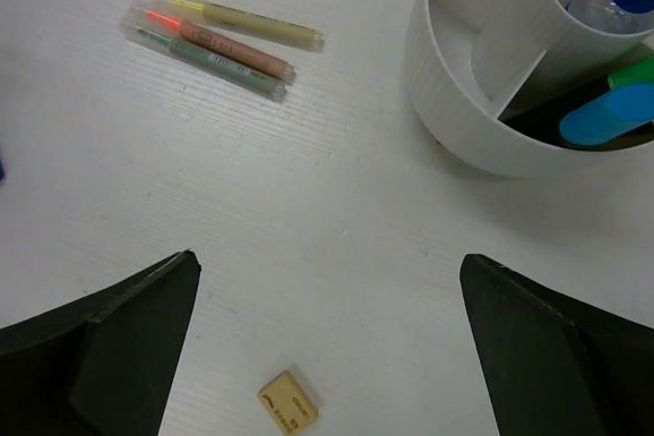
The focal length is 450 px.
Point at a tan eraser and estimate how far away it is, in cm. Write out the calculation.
Location: (283, 398)
Opposite edges: (271, 381), (305, 429)
Span in pixels = √((305 − 271)² + (429 − 381)²) = 59 px
Physical span ≈ 3.3 cm
Distance = focal length × physical span ÷ span in pixels = 450 × 3.3 ÷ 59 = 25.2 cm
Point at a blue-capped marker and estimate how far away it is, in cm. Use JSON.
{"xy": [633, 105], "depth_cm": 16.0}
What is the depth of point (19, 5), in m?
0.31
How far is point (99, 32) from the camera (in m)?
0.30
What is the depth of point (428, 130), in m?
0.29
